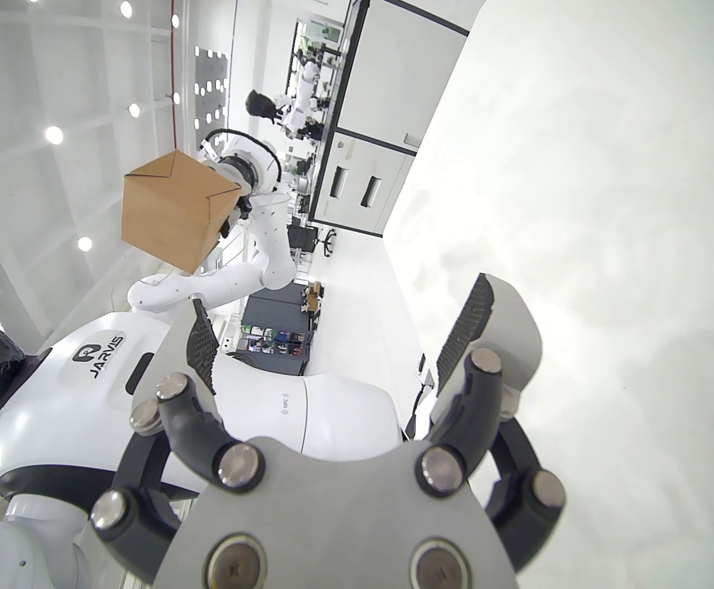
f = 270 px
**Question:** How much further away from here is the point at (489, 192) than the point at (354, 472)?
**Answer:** 13.8 in

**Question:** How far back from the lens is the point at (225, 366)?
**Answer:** 19.3 in

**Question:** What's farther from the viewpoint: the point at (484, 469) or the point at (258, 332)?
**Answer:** the point at (258, 332)

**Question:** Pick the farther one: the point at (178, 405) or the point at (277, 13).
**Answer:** the point at (277, 13)

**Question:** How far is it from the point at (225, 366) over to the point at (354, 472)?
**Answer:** 19.5 in

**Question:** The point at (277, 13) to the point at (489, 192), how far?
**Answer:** 297.5 in

